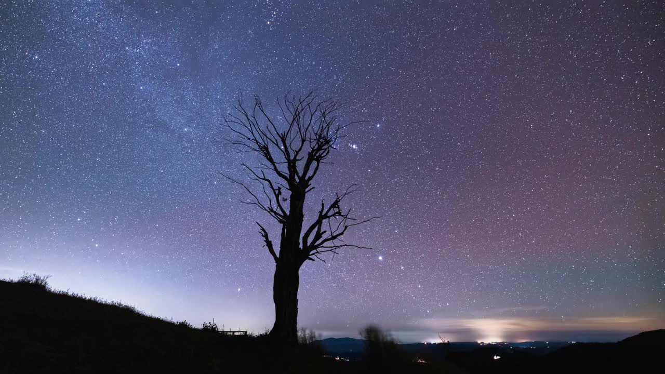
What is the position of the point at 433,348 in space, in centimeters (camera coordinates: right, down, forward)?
(358, 572, 1288)

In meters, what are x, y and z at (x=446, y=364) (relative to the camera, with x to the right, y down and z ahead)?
(3.55, 5.53, 11.29)

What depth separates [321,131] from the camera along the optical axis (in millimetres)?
16828

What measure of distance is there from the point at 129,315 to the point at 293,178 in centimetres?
840

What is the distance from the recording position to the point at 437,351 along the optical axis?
14.4 m

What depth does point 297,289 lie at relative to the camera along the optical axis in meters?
13.7

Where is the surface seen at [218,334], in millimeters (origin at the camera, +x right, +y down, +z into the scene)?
(-4320, 5625, 13820)

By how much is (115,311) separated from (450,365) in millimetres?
12532

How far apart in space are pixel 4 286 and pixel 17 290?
68 centimetres

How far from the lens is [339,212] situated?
1575 centimetres

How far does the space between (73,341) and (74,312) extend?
3652mm

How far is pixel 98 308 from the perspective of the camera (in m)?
13.7

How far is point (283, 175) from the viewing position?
15.5m

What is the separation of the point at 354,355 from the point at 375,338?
165 centimetres

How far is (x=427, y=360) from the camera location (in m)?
11.1

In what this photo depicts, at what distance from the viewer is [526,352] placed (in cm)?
2262

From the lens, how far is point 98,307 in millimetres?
13969
